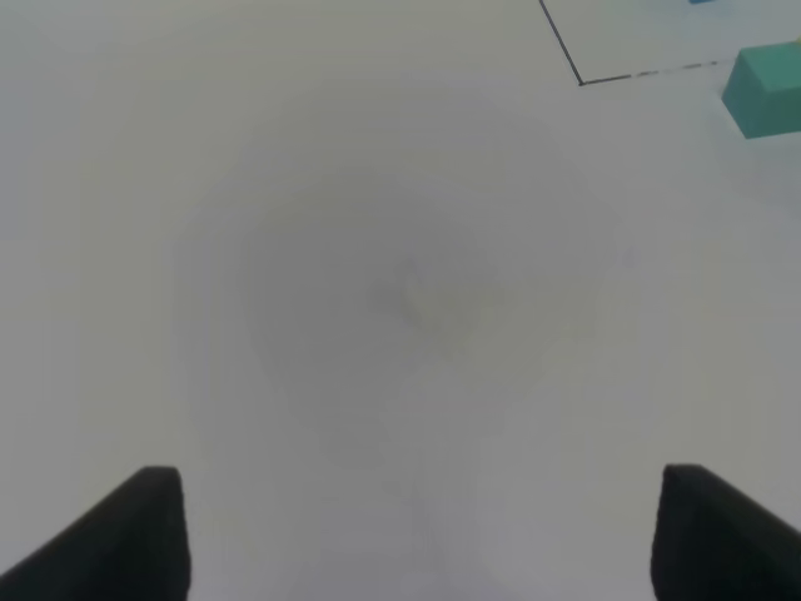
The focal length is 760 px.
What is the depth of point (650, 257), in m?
0.432
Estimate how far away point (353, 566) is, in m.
0.341
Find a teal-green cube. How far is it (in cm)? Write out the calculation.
Pixel: (766, 89)
Edge pixels: (761, 46), (761, 137)
Size in pixels = 137 - 46 = 91 px
True size ≈ 5.6 cm
Distance from the camera = focal length · true size / size in pixels = 760 · 5.6 / 91 = 46.8 cm
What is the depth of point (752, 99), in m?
0.474
